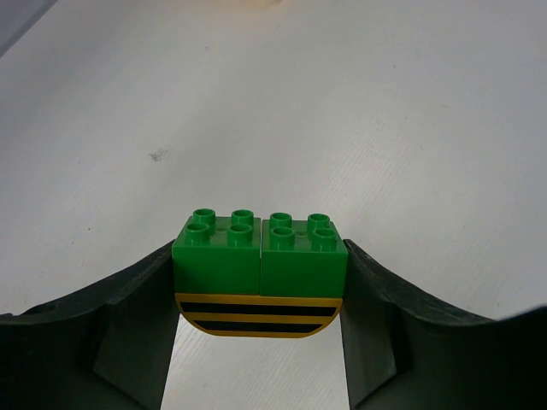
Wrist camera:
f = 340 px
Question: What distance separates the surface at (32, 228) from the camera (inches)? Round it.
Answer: 14 in.

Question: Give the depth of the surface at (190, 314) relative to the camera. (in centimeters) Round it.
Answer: 12 cm.

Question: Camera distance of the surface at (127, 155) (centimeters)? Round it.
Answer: 36 cm.

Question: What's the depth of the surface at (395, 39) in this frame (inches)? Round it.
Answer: 14 in.

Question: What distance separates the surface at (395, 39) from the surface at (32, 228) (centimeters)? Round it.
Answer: 44 cm.

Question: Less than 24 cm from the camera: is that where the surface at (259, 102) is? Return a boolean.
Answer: False

